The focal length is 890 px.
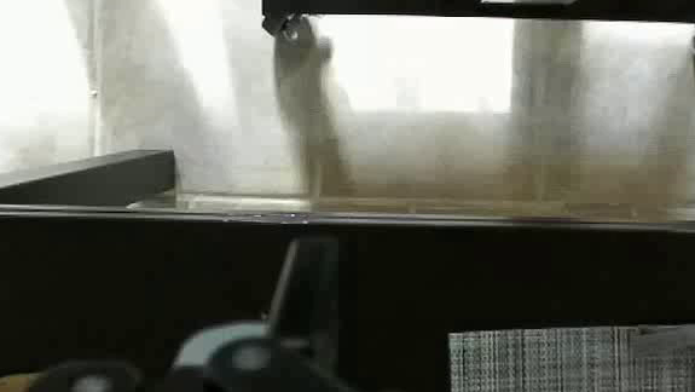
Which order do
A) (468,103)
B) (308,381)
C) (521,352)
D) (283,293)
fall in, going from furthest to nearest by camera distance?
1. (468,103)
2. (521,352)
3. (283,293)
4. (308,381)

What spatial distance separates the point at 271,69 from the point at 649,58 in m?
0.559

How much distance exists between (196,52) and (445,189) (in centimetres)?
42.1

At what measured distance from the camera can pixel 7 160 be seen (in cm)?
137.3

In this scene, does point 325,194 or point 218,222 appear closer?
point 218,222

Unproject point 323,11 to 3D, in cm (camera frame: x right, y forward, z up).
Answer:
(-3.2, 122.5, 25.5)

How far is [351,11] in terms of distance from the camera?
1.221m

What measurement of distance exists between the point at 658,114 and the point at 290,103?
545 mm

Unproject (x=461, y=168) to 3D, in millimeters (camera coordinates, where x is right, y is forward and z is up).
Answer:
(170, 1312, 41)

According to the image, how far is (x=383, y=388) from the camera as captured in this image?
50.6cm

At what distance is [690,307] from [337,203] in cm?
87.1

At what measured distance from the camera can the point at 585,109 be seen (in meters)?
1.290

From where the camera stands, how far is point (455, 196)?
1.317 meters

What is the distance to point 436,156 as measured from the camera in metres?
1.313

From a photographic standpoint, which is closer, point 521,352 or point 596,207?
point 521,352

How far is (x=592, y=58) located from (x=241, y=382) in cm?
125.0

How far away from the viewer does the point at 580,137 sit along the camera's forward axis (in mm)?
1295

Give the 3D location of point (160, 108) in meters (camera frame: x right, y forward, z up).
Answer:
(-0.277, 1.340, 0.131)

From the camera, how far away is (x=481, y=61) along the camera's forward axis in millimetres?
1293

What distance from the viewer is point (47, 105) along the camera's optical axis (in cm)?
135.6

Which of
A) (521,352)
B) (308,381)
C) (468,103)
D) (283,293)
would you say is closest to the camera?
(308,381)

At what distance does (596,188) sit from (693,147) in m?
0.156

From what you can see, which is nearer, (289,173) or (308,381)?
(308,381)
